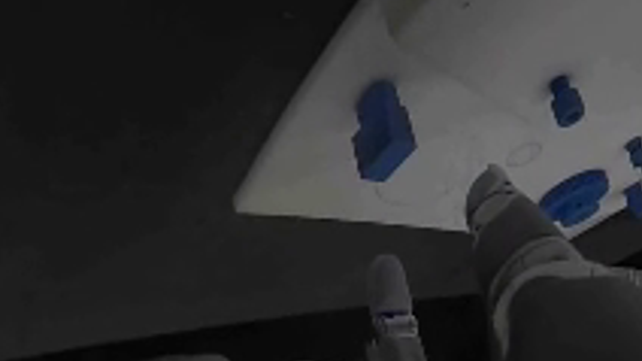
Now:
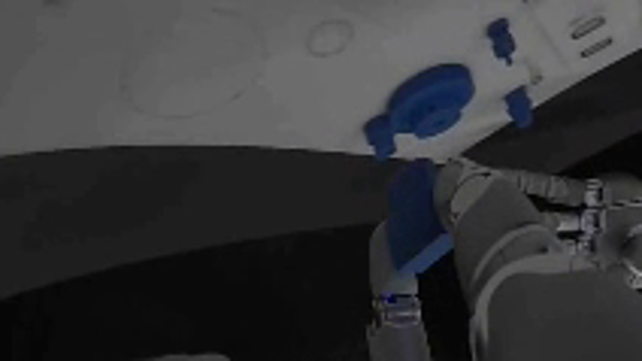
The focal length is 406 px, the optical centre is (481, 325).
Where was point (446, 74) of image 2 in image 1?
[591, 178]
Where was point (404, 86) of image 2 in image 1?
[559, 187]
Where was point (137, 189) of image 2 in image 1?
[336, 253]
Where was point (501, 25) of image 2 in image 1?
[637, 142]
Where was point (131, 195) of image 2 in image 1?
[329, 257]
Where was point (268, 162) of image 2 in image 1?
[439, 240]
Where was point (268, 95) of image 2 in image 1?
[467, 191]
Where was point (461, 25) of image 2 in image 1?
[611, 143]
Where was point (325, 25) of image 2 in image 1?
[524, 145]
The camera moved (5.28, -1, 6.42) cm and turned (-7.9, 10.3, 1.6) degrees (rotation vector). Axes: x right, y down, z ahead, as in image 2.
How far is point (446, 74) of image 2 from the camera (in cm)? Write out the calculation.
Same point in image 1: (591, 178)
Lens distortion: too large to triangulate
Estimated depth ≈ 23.8 cm
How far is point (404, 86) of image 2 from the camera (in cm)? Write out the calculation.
Same point in image 1: (559, 187)
Lens distortion: too large to triangulate
Estimated depth ≈ 23.9 cm
